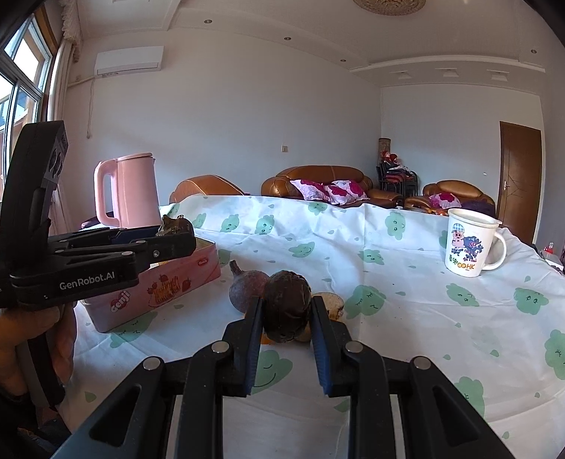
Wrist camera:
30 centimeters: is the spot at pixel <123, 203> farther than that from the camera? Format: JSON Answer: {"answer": true}
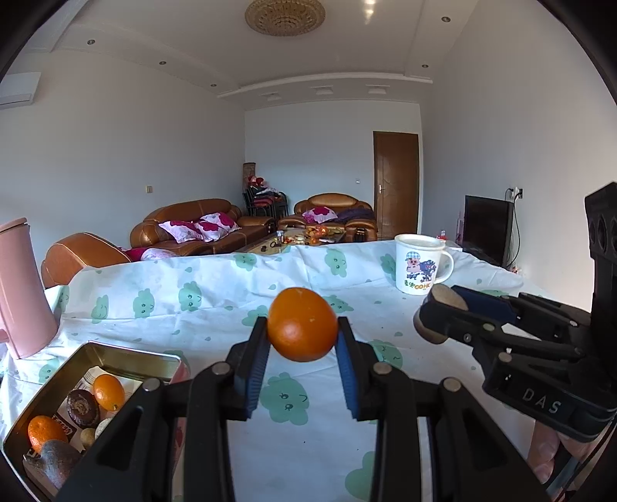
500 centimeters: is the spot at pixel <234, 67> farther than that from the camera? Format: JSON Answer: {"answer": false}
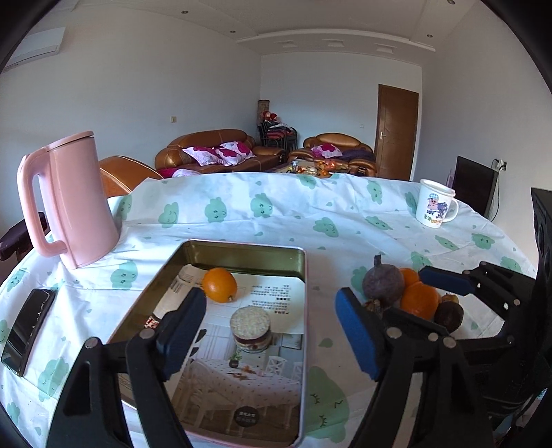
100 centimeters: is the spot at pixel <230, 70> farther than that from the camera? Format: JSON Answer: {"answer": true}
